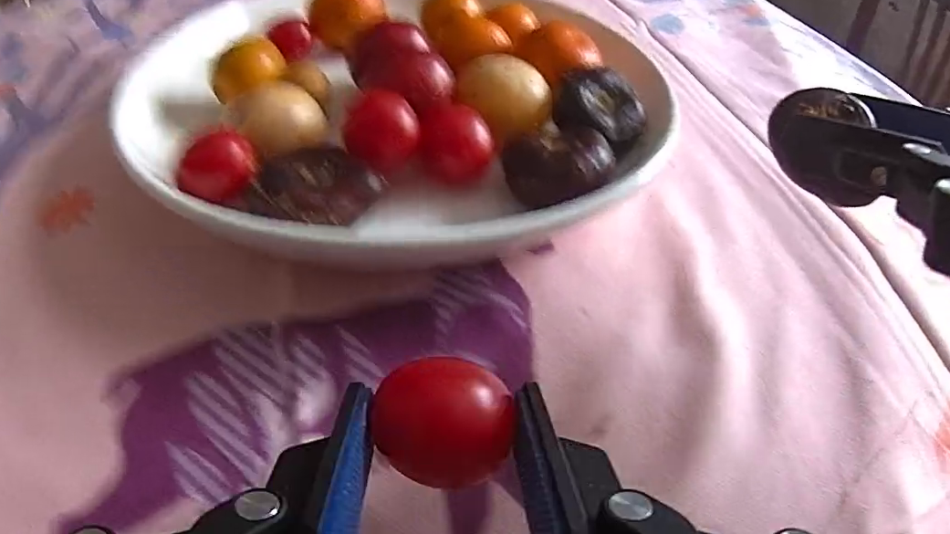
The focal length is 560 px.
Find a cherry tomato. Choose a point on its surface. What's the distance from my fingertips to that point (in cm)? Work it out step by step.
Where the fingertips would meet: at (439, 409), depth ≈ 13.1 cm
Cherry tomato: at (380, 132), depth ≈ 19.6 cm
Forward = object depth - fingertip depth = 19.6 - 13.1 = 6.5 cm
Right of the fingertips ≈ -2.1 cm
Down from the fingertips ≈ -8.1 cm
Distance = √(forward² + right² + down²) = √(6.5² + (-2.1)² + (-8.1)²) = 10.6 cm
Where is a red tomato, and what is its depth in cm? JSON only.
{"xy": [440, 421], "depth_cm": 10.9}
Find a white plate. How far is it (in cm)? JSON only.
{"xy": [475, 232], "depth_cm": 15.6}
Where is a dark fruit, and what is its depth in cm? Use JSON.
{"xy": [597, 99], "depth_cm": 22.0}
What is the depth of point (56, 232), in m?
0.204
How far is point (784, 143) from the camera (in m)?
0.155
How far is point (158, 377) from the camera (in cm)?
16.1
